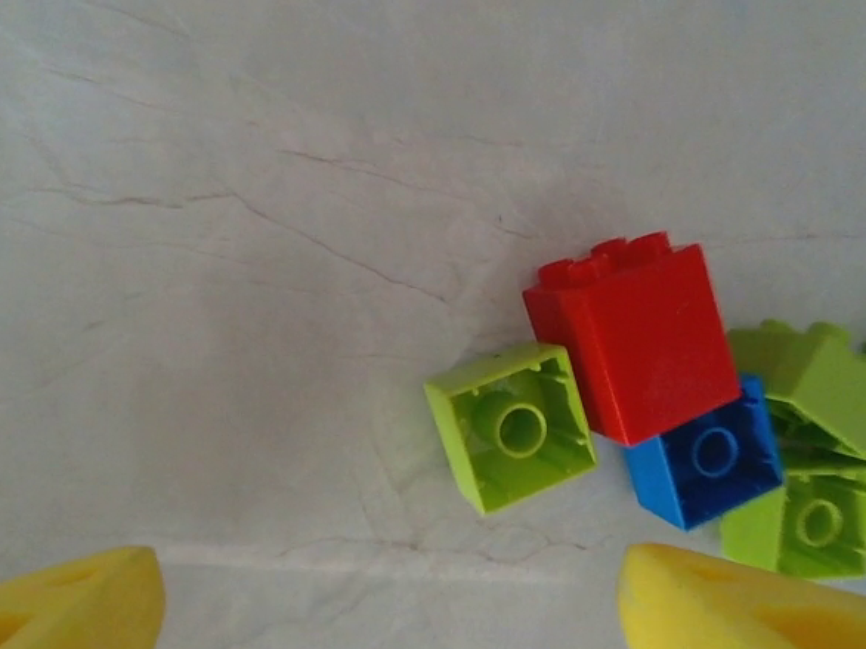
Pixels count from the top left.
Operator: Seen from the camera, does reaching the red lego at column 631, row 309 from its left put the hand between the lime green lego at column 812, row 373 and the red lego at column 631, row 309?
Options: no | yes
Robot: no
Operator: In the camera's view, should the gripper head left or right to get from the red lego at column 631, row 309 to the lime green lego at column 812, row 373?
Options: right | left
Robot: right
